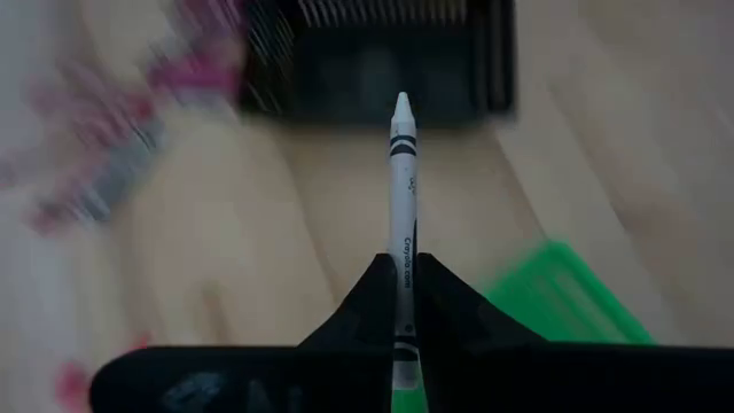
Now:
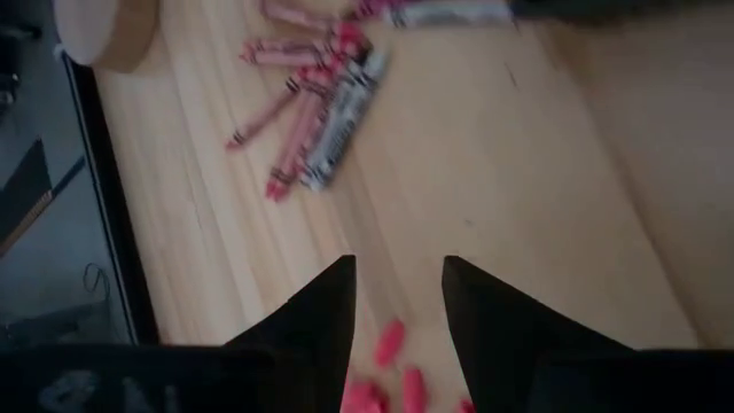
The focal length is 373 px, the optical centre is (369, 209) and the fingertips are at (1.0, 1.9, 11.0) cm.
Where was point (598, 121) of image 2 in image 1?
[300, 194]
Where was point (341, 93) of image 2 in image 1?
[125, 146]
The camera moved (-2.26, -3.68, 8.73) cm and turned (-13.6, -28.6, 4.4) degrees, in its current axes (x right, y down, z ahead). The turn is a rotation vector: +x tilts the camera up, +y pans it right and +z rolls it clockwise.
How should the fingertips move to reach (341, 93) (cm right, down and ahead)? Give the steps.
In image 1: (125, 146)
Lens distortion: small, but the parallax is too slight for a reliable depth
Depth by eye ≈ 21.5 cm
Right of the camera = (x - centre x) × depth / focal length = (341 - 369) × 21.5 / 373 = -1.6 cm
Down from the camera = (y - centre y) × depth / focal length = (93 - 209) × 21.5 / 373 = -6.7 cm
Offset = (right, down, depth) - fingertips = (-1.6, -6.7, 21.5) - (1.0, 1.9, 11.0) = (-2.6, -8.6, 10.5) cm
Between the fingers? no
